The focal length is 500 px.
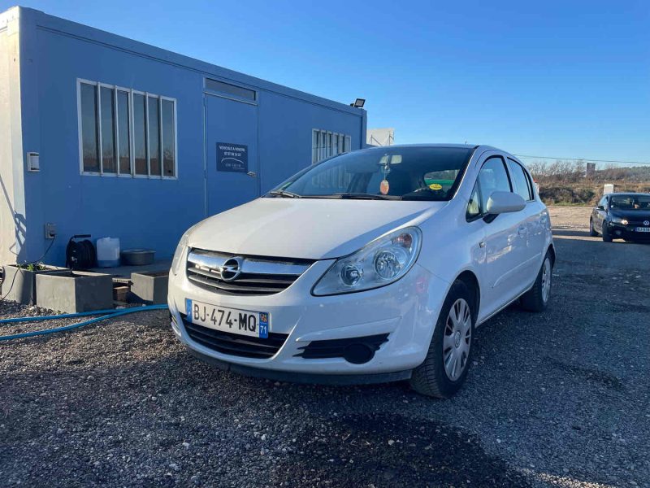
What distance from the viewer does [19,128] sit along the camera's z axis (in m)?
5.90

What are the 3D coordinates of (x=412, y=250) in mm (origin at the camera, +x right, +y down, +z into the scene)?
(492, 34, 2834)

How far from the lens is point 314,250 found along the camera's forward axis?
277 cm

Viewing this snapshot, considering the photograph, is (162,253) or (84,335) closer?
(84,335)

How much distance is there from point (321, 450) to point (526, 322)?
3.29 metres

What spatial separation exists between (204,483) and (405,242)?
1589 millimetres

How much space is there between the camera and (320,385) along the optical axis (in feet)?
10.9

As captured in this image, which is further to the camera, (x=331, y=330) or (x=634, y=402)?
(x=634, y=402)

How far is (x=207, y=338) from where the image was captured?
306 centimetres

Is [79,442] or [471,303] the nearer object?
[79,442]

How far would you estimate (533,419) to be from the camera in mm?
2965

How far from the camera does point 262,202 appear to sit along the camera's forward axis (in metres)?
4.08

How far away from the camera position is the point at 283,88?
9.64 metres

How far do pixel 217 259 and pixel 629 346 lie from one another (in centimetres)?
365

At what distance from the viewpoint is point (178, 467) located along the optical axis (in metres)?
2.41

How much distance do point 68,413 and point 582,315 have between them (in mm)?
4992

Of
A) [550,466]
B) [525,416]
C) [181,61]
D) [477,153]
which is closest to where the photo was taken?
[550,466]

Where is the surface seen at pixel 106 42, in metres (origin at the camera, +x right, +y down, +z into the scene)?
(-2.90, -2.67, 6.68)

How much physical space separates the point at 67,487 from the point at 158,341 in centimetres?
201

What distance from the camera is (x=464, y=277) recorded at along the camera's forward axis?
3311 millimetres

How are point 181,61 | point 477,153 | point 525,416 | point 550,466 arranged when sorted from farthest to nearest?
point 181,61 → point 477,153 → point 525,416 → point 550,466

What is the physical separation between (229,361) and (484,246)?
1916 millimetres

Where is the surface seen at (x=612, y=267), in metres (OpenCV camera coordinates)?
(5.24, 0.44, 9.17)
